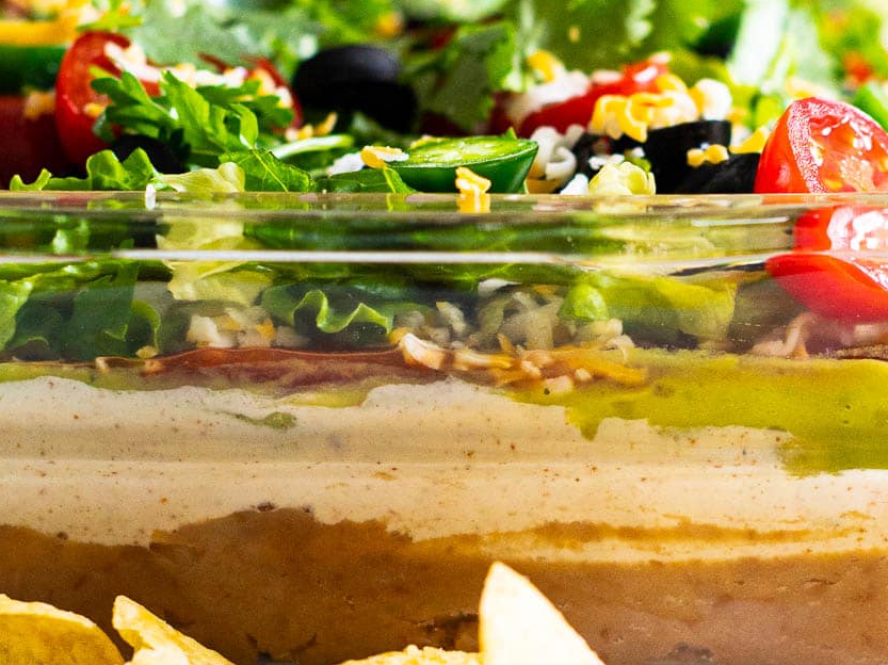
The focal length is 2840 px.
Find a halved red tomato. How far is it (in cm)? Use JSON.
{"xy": [848, 228], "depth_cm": 32.4}
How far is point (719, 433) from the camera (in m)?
0.330
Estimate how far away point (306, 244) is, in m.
0.325
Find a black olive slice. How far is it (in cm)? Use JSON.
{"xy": [355, 85], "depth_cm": 40.9}
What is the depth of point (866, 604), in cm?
33.7
